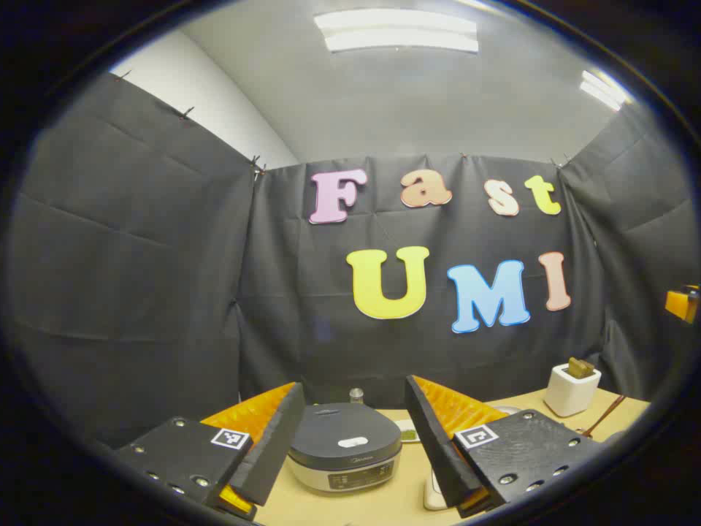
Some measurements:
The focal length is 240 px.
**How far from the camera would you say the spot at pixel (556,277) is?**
0.819 metres

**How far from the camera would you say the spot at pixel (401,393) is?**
0.793 metres

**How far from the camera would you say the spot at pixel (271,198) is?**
1.201 metres

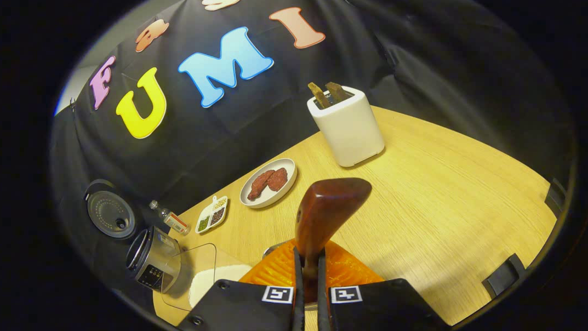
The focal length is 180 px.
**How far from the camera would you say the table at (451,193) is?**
0.176 metres

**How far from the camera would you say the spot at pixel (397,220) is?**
0.209 metres

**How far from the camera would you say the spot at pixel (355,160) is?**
0.350 metres

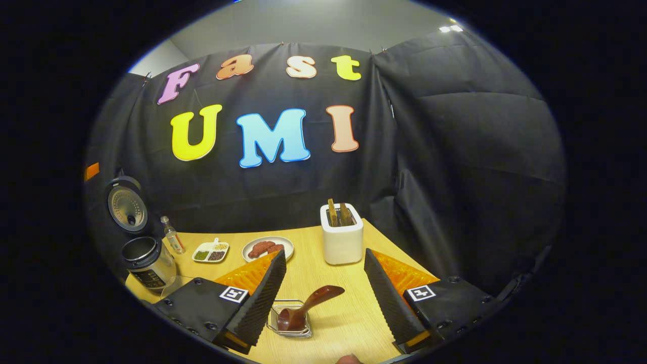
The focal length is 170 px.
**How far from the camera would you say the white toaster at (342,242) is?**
0.408 metres

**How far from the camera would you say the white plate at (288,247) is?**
0.538 metres

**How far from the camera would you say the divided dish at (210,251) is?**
0.470 metres

